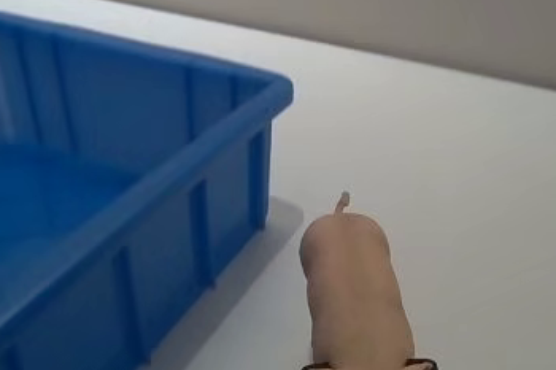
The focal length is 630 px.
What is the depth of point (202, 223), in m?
0.241
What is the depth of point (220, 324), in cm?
25.3
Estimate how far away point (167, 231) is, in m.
0.219
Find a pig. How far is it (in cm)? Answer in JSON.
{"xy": [362, 335], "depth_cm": 17.0}
